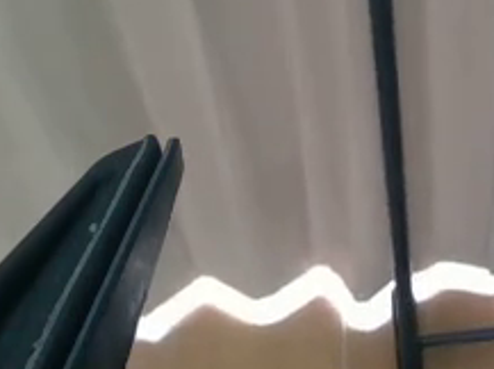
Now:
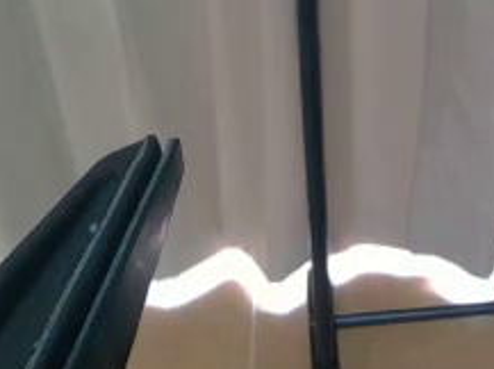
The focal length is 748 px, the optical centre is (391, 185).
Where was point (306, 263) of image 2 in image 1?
[390, 282]
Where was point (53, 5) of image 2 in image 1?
[152, 80]
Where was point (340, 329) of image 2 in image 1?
[425, 347]
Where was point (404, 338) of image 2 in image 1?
[485, 356]
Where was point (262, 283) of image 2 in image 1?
[350, 301]
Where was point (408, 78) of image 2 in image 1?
[484, 119]
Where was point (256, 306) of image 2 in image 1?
[345, 323]
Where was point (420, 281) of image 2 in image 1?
out of view
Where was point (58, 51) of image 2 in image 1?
[158, 117]
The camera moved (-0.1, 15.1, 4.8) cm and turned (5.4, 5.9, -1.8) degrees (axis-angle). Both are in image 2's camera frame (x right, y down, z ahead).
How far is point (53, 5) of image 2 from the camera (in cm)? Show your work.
Same point in image 1: (152, 80)
Lens distortion: small
Corrected for the turn = (152, 80) rotated by (-5.4, -5.9, 1.8) degrees = (69, 140)
Disparity in y = 140 - 5 = 135 px
Pixels from centre = 140 - 185 = -45 px
Depth = (focal length * move down - pixels from centre * move ahead) / disparity = (748 * 15.1 - (-45) * 4.8) / 135 = (11294.8 - (-216)) / 135 = 11510.8 / 135 = 85.3 cm
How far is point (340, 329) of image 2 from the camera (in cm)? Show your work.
Same point in image 1: (425, 347)
Lens distortion: small
Corrected for the turn = (425, 347) rotated by (-5.4, -5.9, 1.8) degrees = (341, 423)
Disparity in y = 423 - 329 = 94 px
Pixels from centre = 423 - 185 = 238 px
Depth = (focal length * move down - pixels from centre * move ahead) / disparity = (748 * 15.1 - 238 * 4.8) / 94 = (11294.8 - 1142.4) / 94 = 10152.4 / 94 = 108.0 cm
